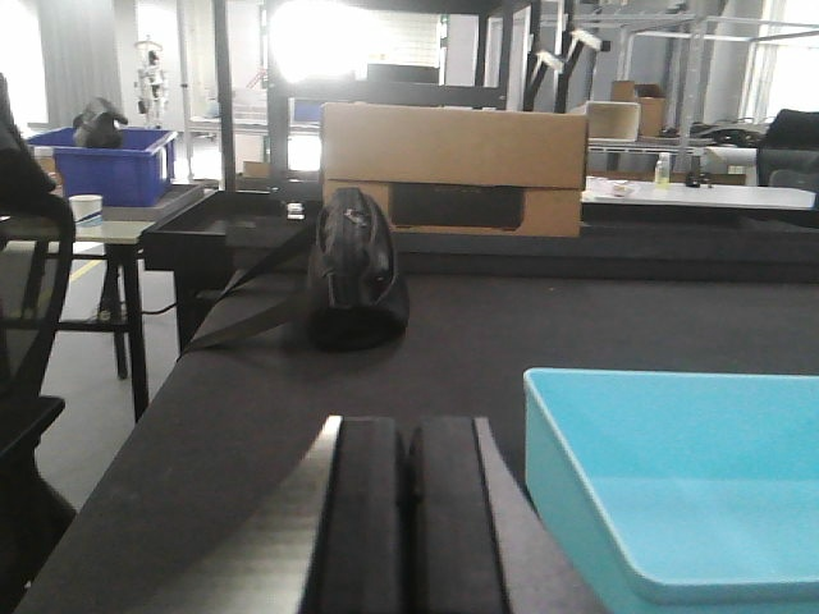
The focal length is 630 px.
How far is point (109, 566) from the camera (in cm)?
39.4
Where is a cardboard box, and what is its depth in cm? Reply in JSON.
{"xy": [462, 154], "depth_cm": 105.9}
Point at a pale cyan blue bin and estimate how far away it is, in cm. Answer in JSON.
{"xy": [672, 482], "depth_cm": 52.5}
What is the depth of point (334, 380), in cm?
71.1
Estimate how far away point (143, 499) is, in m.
0.469
